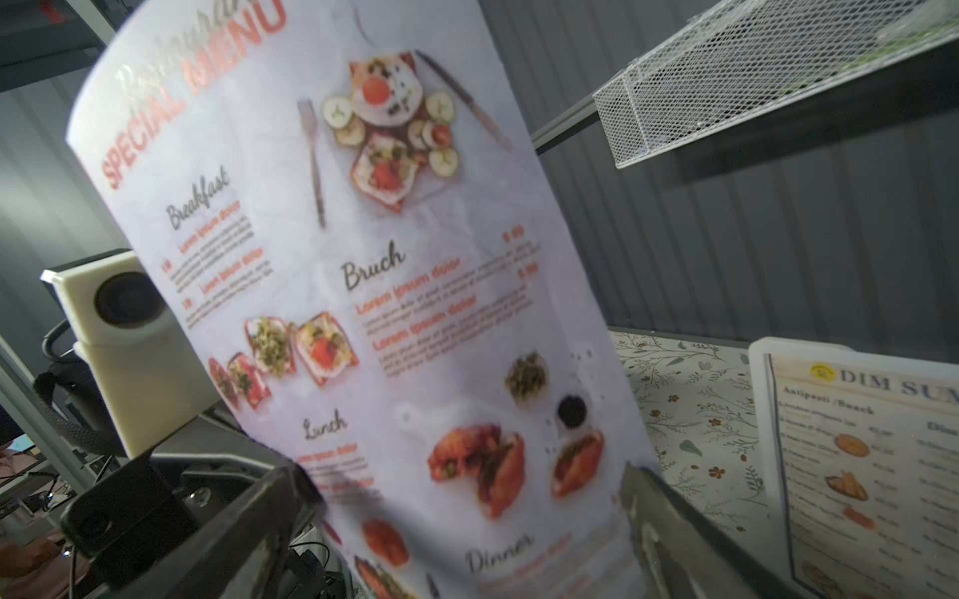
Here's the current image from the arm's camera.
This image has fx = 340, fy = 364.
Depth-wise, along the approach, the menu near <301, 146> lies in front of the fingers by 18mm.
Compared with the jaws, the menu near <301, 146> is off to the left.
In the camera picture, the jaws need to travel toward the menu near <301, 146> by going up.
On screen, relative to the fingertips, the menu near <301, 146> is higher.
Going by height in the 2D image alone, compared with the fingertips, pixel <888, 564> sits lower.
